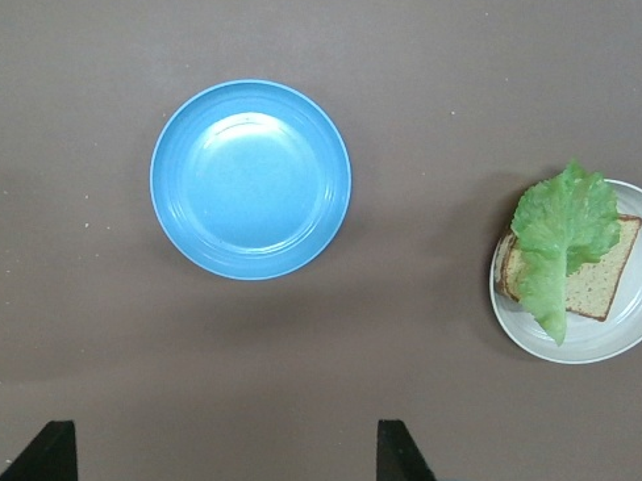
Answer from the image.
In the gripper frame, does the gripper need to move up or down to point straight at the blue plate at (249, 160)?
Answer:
up
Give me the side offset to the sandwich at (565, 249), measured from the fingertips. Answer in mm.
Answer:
right 288 mm
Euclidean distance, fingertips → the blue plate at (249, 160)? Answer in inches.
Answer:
14.9 in
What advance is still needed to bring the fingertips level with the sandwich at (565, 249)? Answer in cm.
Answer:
30.2 cm
